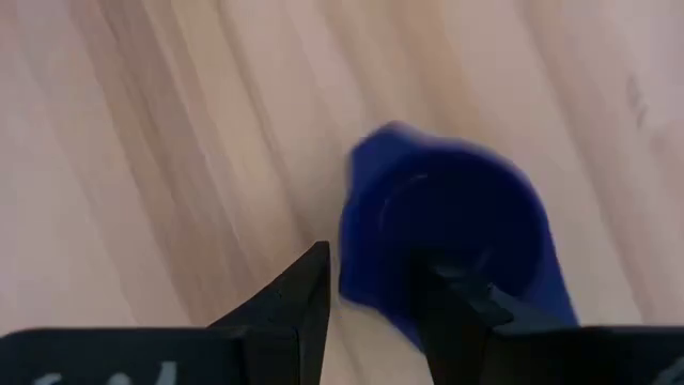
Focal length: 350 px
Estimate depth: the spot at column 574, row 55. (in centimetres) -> 11.3 cm, roughly.
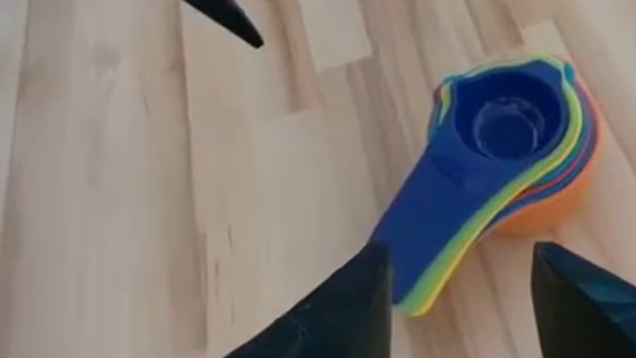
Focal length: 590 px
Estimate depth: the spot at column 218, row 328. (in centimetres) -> 34.2 cm, roughly.
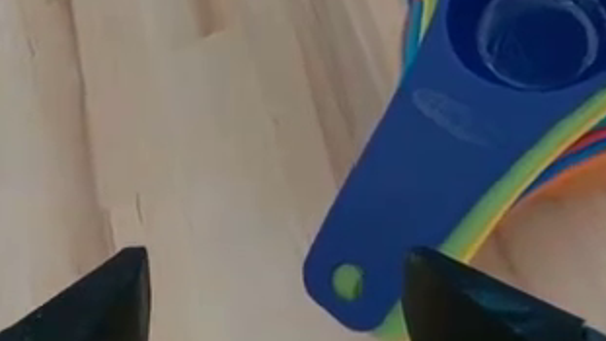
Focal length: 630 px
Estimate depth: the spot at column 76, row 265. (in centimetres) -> 28.7 cm, roughly.
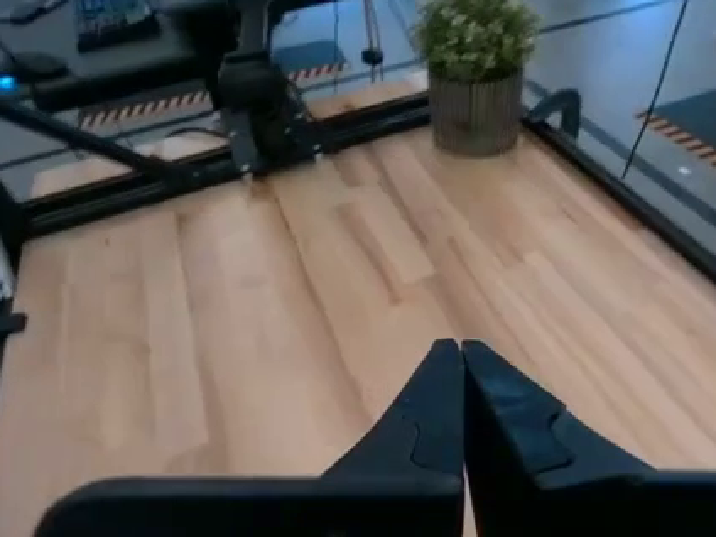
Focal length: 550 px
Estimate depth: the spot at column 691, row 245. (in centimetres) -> 57.3 cm, roughly.
